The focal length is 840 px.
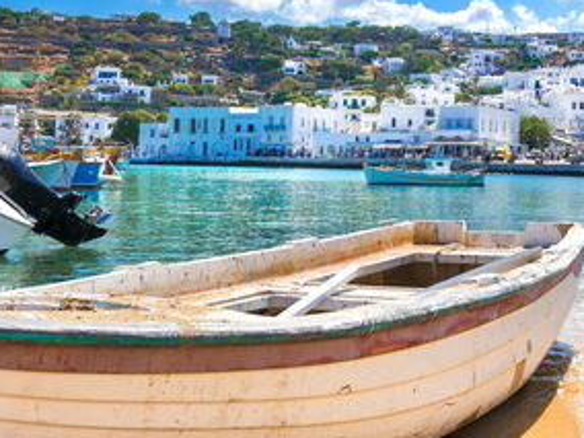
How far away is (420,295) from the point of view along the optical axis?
16.6 ft

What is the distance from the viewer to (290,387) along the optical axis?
400 centimetres

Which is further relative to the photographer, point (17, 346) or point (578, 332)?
point (578, 332)

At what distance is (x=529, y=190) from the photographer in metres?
46.3

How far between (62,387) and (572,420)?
3999 mm

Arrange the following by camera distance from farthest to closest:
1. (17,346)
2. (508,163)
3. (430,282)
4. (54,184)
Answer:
1. (508,163)
2. (54,184)
3. (430,282)
4. (17,346)

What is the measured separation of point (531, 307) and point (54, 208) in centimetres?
1392

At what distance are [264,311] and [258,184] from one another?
49.9 m

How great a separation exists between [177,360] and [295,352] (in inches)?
21.5

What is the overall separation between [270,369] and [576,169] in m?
65.5

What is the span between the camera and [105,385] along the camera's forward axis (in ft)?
11.9

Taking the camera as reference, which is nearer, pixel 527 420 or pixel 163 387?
pixel 163 387

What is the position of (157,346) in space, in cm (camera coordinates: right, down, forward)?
(-53, 52, 361)

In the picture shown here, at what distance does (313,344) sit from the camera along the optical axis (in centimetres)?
397

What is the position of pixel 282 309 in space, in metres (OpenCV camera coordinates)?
(-0.04, 0.66, 6.33)

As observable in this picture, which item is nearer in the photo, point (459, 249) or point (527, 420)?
point (527, 420)

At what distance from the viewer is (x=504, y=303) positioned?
5234 millimetres

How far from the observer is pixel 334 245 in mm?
8221

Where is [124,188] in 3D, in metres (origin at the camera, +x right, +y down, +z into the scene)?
(-8.97, -1.73, 48.62)

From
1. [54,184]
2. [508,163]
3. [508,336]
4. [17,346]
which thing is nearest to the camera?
[17,346]

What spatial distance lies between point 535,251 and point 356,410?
347cm

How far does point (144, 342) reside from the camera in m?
3.59

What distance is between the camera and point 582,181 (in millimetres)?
56703
